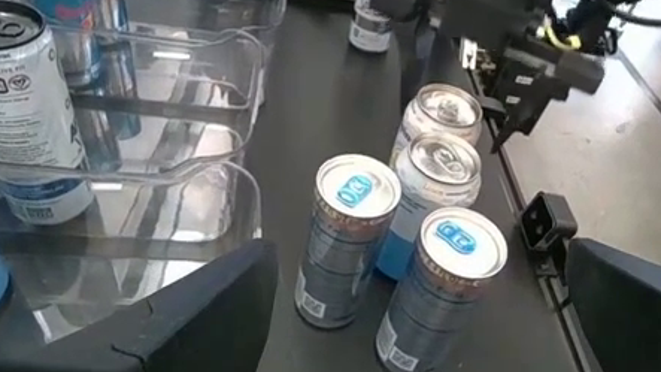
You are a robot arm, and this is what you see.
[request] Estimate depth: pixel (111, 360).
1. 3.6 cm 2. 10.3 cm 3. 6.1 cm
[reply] 3. 6.1 cm
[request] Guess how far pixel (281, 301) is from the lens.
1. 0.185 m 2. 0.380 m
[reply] 2. 0.380 m
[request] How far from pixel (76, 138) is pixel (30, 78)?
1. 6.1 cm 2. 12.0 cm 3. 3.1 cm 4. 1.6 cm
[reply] 1. 6.1 cm
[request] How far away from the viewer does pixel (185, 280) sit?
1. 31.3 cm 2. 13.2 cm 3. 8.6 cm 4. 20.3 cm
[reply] 3. 8.6 cm
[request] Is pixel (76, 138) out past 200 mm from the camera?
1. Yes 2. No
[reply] 1. Yes
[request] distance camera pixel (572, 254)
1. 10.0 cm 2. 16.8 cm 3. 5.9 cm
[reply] 1. 10.0 cm
